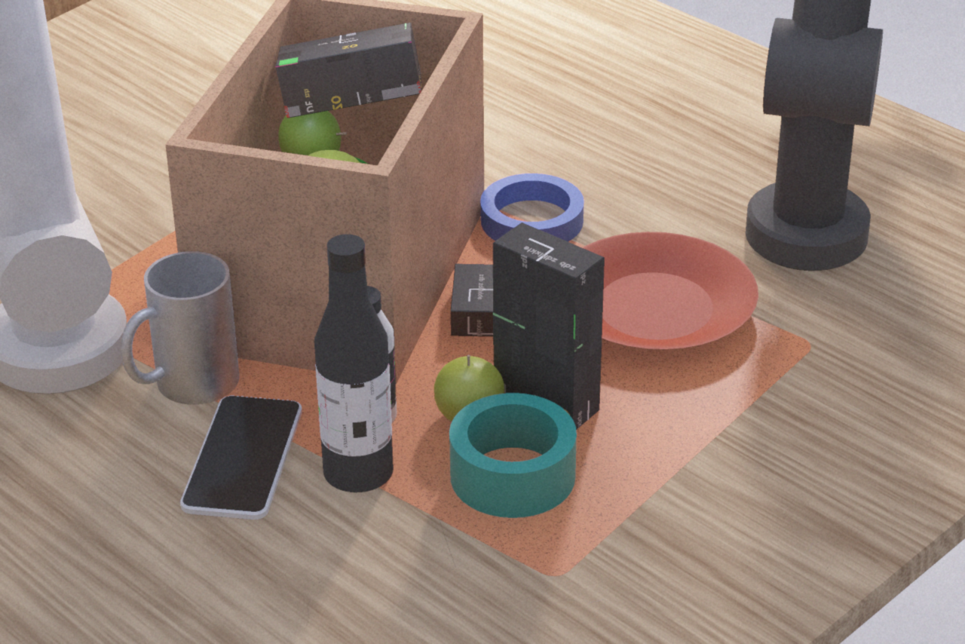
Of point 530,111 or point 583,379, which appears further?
point 530,111

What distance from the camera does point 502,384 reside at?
179.9 centimetres

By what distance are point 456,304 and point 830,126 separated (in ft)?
1.267

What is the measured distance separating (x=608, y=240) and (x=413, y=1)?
1.916ft

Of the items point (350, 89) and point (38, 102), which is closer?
point (38, 102)

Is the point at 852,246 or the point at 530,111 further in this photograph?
the point at 530,111

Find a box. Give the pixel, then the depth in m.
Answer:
(348, 70), 1.900 m

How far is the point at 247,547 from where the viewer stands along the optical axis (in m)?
1.689

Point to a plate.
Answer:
[672,290]

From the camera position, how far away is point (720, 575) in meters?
1.658

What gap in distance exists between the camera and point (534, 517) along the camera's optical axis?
1.716 meters

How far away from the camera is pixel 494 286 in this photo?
177.6 centimetres

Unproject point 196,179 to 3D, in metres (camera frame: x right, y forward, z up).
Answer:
(-0.247, 1.789, 0.123)

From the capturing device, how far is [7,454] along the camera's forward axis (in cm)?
178.7

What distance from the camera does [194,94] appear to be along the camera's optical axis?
7.501ft

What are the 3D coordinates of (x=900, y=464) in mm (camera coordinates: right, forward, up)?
(356, 1767, -122)

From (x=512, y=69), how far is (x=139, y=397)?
26.86 inches

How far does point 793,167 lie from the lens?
6.456ft

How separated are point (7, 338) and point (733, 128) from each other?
2.666 ft
